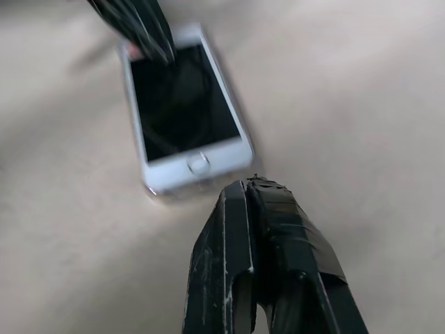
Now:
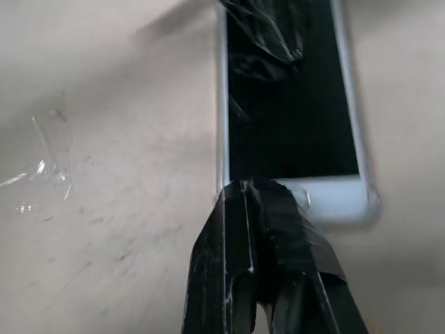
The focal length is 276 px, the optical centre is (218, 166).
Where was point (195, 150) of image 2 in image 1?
[123, 168]
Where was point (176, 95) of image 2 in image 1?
[104, 135]
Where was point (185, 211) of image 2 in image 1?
[122, 211]
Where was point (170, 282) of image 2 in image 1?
[117, 263]
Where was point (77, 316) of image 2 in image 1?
[43, 313]
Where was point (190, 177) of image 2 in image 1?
[122, 187]
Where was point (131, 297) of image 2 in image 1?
[87, 284]
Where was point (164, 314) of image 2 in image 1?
[115, 288]
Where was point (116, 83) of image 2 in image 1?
[56, 136]
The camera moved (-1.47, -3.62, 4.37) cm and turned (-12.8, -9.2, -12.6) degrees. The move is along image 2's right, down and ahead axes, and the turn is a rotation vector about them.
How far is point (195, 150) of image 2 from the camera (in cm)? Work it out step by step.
Match in image 1: (123, 168)
Lens distortion: small
With the camera's turn undone = (123, 168) rotated by (12.8, 9.2, 12.6) degrees = (177, 91)
Parallax in y = 91 - 150 = -59 px
Pixels from centre = 91 - 166 = -75 px
Depth = (focal length × move down - pixels from centre × move ahead) / parallax = (276 × (-3.62) - (-75) × 4.37) / (-59) = (-999.12 - (-327.75)) / (-59) = -671.37 / (-59) = 11.4 cm
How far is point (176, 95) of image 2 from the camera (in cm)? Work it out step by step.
Match in image 1: (104, 135)
Lens distortion: small
With the camera's turn undone = (104, 135) rotated by (12.8, 9.2, 12.6) degrees = (164, 53)
Parallax in y = 53 - 95 = -42 px
Pixels from centre = 53 - 166 = -113 px
Depth = (focal length × move down - pixels from centre × move ahead) / parallax = (276 × (-3.62) - (-113) × 4.37) / (-42) = (-999.12 - (-493.81)) / (-42) = -505.31 / (-42) = 12.0 cm
